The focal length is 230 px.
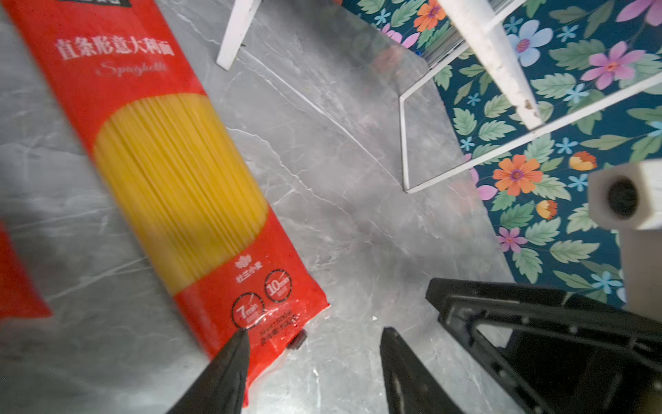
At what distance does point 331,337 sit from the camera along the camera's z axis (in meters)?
0.205

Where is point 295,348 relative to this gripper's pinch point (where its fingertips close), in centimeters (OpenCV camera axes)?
(-1.6, 4.5, 7.5)

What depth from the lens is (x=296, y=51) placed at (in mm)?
302

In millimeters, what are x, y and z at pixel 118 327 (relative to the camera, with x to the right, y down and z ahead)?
(-112, 62, 129)

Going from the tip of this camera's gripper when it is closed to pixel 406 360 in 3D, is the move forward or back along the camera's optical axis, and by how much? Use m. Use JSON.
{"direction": "back", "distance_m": 0.022}

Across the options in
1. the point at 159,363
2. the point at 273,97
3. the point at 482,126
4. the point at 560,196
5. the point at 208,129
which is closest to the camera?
the point at 159,363

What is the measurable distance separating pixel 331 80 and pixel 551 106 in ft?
1.663

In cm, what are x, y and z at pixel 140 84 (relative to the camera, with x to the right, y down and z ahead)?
(-11.5, -7.6, 15.0)

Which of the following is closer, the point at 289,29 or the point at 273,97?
the point at 273,97

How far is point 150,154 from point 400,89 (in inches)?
18.27

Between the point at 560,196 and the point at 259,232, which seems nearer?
the point at 259,232

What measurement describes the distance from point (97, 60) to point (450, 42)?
2.462 feet

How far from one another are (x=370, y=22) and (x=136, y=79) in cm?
53.2

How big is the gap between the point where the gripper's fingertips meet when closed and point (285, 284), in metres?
0.075

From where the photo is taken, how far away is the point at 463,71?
23.99 inches

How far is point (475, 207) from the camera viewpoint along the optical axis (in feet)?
1.653

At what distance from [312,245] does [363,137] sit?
0.182m

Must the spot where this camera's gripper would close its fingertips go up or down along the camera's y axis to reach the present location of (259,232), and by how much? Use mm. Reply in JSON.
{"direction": "up", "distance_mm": 35}

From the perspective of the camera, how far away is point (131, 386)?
126 mm

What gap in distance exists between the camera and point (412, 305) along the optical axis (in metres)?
0.280

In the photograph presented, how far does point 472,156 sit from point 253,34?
59.9cm

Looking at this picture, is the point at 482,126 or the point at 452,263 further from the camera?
the point at 482,126

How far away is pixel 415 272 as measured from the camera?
0.304 meters

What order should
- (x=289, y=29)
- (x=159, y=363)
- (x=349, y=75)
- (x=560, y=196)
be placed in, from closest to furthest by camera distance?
(x=159, y=363) < (x=289, y=29) < (x=349, y=75) < (x=560, y=196)

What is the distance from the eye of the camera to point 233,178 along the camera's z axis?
0.552ft

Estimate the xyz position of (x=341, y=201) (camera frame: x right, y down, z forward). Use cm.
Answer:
(2.7, -0.8, 26.5)

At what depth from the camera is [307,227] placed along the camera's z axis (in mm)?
227
